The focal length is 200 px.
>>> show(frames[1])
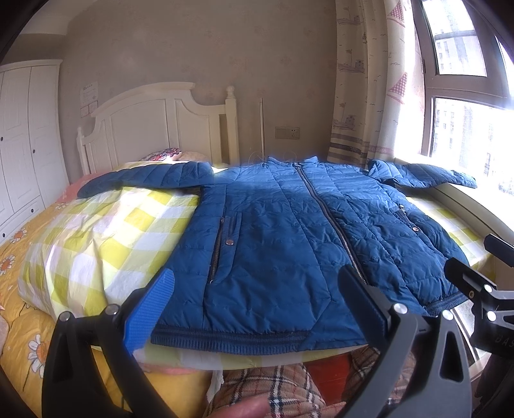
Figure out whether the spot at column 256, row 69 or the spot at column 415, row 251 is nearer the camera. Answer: the spot at column 415, row 251
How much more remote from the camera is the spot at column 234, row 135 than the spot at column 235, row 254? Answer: about 1.029m
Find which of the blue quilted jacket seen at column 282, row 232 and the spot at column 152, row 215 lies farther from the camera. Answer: the spot at column 152, row 215
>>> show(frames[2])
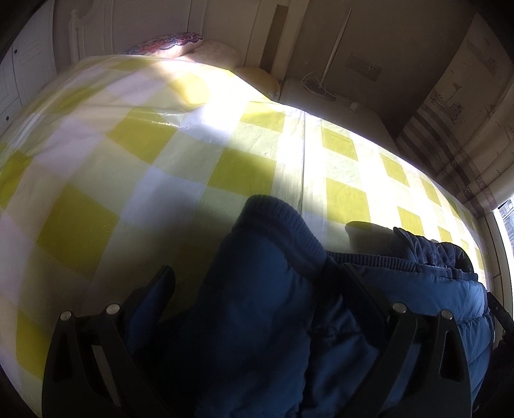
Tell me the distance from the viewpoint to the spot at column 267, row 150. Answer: about 0.215m
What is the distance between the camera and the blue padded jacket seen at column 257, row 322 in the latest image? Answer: about 0.090m
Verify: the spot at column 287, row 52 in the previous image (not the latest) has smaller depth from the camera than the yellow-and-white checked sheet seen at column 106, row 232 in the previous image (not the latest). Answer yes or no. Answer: no
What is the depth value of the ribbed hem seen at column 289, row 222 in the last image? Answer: about 0.108m
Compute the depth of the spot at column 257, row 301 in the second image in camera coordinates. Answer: about 0.093m
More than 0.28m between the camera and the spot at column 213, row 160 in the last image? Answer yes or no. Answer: no
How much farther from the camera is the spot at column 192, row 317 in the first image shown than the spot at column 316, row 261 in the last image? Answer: 0.060m
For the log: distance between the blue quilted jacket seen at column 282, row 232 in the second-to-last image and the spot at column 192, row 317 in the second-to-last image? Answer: about 0.184m
